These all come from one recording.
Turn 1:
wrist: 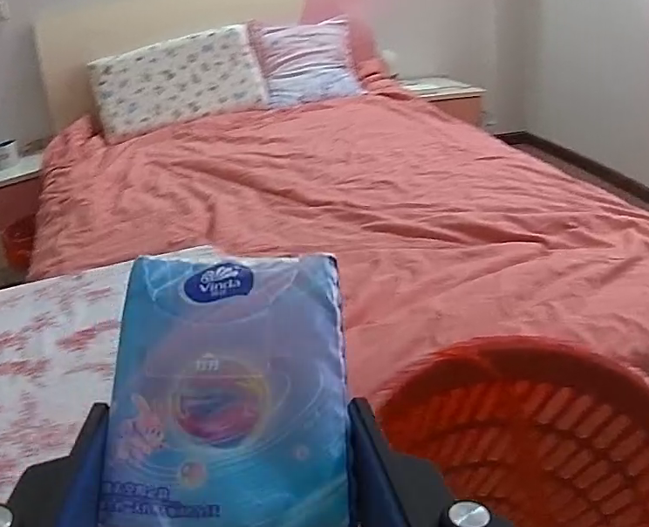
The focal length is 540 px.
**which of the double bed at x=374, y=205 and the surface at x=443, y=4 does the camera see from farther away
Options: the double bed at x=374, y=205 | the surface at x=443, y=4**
the surface at x=443, y=4

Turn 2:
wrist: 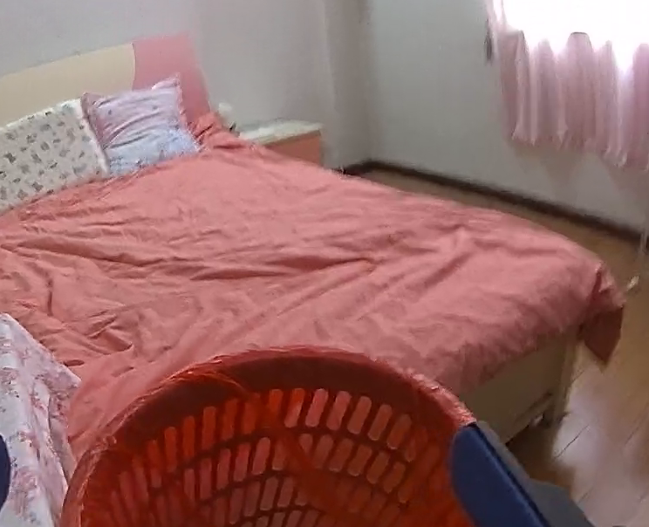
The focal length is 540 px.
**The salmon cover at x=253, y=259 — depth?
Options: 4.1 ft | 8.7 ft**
4.1 ft

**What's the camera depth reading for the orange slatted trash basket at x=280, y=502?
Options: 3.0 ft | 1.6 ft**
1.6 ft

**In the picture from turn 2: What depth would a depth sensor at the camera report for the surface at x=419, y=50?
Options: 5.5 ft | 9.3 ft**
9.3 ft

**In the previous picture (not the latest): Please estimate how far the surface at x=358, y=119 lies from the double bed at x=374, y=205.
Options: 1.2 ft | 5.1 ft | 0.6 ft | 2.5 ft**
2.5 ft

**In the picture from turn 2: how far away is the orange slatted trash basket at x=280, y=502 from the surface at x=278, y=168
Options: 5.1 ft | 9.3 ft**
5.1 ft

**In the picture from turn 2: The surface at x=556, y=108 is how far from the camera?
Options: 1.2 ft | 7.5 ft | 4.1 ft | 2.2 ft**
7.5 ft

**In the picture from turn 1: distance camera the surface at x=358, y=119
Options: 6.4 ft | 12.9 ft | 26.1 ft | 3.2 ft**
6.4 ft

